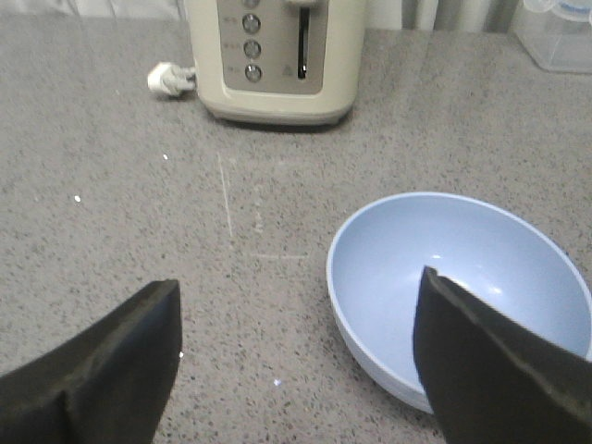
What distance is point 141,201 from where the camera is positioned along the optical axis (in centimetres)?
35.2

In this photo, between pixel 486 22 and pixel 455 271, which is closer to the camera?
pixel 455 271

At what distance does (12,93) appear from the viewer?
459 mm

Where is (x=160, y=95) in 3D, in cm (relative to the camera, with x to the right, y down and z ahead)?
(-13.9, -10.8, 46.4)

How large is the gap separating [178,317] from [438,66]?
0.498 meters

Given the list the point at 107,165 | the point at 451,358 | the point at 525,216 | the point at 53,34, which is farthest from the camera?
the point at 53,34

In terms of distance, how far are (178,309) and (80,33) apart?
0.566 meters

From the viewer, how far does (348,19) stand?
1.137ft

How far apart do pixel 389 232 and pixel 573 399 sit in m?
0.224

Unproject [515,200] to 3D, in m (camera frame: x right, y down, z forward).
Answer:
(0.174, -0.001, 0.364)

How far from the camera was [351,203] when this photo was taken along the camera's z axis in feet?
1.168

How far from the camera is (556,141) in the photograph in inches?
16.70

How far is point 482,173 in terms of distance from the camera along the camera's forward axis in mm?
387

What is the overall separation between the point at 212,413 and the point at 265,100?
25.0cm

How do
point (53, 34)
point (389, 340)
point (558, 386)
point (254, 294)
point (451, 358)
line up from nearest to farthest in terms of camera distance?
point (558, 386)
point (451, 358)
point (389, 340)
point (254, 294)
point (53, 34)

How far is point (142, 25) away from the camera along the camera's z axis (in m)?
0.586

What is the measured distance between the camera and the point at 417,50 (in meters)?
0.556

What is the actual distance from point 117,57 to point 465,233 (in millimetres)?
429

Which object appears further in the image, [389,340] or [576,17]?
[576,17]

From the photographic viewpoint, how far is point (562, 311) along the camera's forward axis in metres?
0.241

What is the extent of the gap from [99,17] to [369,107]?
0.392 metres

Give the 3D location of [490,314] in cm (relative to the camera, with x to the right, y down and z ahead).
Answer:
(3.8, 2.2, 8.9)

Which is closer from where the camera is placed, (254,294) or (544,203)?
(254,294)
